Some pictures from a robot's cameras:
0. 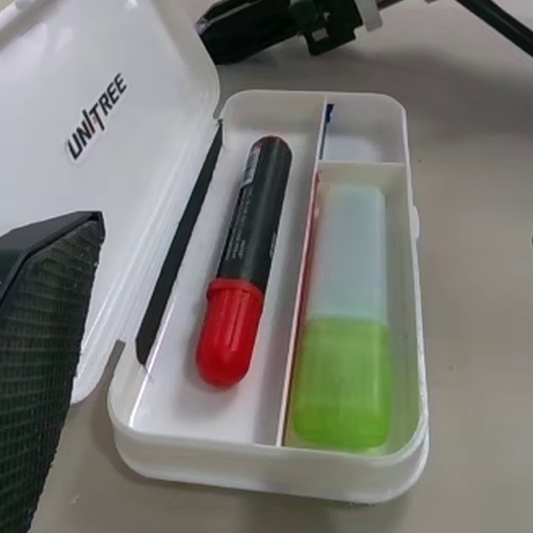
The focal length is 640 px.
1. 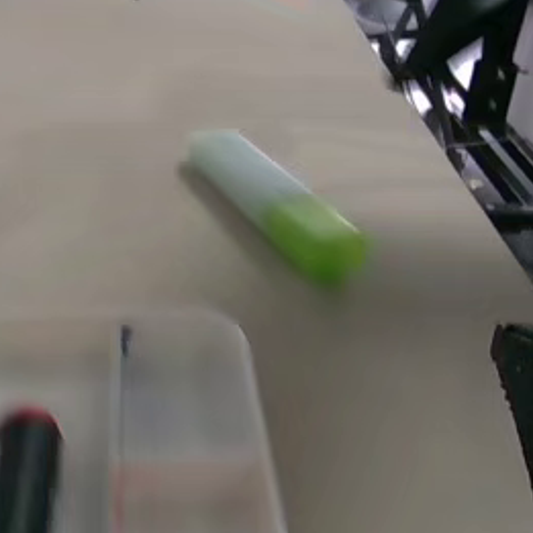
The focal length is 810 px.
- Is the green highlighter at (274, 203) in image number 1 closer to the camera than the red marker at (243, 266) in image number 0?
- no
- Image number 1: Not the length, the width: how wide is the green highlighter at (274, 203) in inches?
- 1.0 inches
